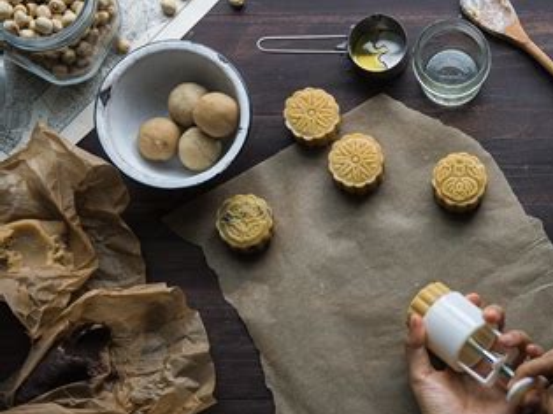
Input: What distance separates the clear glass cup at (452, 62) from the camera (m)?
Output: It's about 1.180 metres away.
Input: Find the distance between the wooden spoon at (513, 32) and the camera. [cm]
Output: Looks like 116.3 centimetres.
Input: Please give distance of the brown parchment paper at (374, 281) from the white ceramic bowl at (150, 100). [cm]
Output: About 25.3 centimetres.
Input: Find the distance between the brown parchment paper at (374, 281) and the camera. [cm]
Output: 114.6 centimetres.
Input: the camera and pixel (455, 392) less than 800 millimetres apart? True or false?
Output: false
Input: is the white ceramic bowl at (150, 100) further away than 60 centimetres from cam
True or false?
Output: true
